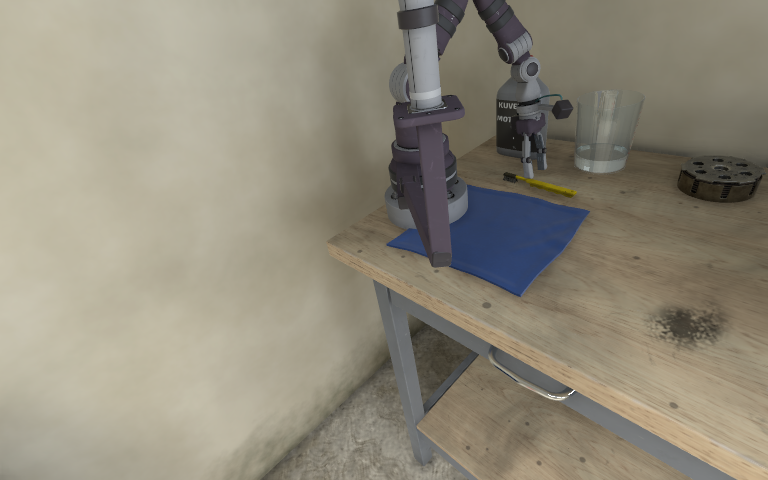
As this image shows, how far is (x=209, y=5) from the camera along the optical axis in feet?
2.498

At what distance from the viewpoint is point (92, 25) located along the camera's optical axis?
2.135 ft

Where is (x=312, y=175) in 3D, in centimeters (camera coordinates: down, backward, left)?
(-18.0, -105.7, 19.9)

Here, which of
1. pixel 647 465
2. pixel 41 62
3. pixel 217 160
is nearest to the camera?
pixel 41 62

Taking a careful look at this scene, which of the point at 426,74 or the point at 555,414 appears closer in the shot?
the point at 426,74

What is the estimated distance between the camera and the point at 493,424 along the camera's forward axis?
1.063m

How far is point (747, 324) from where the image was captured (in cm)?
45.6

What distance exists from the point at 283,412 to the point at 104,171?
91.0 cm

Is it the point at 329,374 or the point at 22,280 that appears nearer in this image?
the point at 22,280

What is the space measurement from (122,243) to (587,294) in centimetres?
86.6

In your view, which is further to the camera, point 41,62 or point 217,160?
point 217,160

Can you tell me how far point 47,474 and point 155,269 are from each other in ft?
1.612

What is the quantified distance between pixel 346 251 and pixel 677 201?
608 millimetres

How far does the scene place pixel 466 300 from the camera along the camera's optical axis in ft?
1.854

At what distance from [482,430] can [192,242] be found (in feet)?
2.973

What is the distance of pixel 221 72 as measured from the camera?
0.815 meters

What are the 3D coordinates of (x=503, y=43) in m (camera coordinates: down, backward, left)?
(-0.346, -0.667, -0.210)

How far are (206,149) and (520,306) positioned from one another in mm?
724

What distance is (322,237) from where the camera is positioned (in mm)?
1150

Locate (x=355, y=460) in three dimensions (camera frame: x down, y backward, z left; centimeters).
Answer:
(74.7, -128.6, 9.7)

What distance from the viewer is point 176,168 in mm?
811

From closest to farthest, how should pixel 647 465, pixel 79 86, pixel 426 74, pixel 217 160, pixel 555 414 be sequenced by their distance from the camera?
pixel 426 74, pixel 79 86, pixel 217 160, pixel 647 465, pixel 555 414

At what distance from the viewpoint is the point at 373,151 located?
3.896ft
